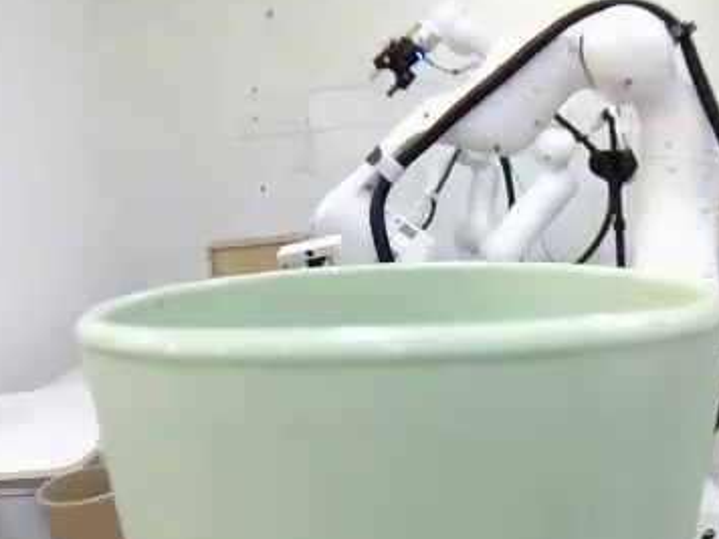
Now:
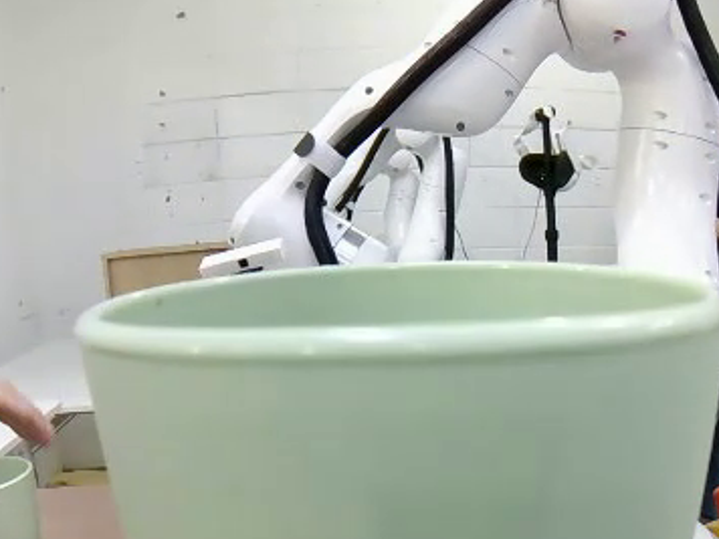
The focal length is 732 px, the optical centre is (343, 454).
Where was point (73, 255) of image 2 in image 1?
[174, 242]
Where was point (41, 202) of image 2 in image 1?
[142, 193]
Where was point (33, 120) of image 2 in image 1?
[131, 116]
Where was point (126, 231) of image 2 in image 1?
[224, 219]
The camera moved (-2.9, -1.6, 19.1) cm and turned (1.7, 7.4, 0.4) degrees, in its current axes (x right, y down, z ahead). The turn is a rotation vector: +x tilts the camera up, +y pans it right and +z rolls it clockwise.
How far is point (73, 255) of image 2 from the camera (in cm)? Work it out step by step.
Same point in image 1: (174, 242)
Lens distortion: too large to triangulate
Depth by eye ≈ 324.6 cm
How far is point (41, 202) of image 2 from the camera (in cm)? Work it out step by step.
Same point in image 1: (142, 193)
Lens distortion: too large to triangulate
Depth by eye ≈ 311.7 cm
